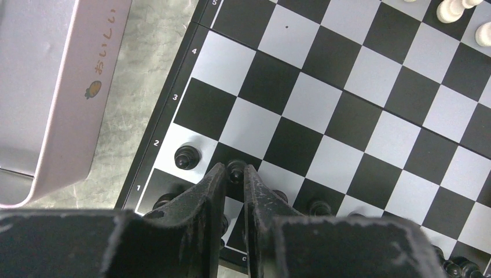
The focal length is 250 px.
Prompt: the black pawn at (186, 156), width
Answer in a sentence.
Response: To grasp the black pawn at (186, 156), the gripper must open about 1.6 cm.

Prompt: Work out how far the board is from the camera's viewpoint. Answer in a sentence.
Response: The camera's distance to the board comes out to 16.6 cm.

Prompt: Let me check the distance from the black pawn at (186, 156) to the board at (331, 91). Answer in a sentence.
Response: From the black pawn at (186, 156) to the board at (331, 91) it is 10.4 cm.

